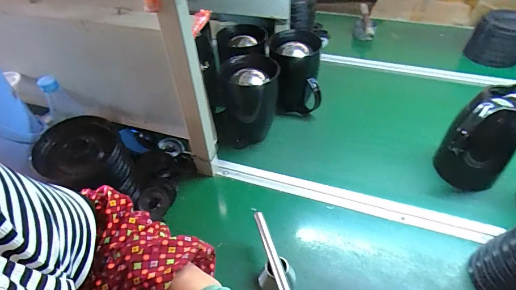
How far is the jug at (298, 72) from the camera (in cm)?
84.6
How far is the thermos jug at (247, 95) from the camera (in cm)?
79.8
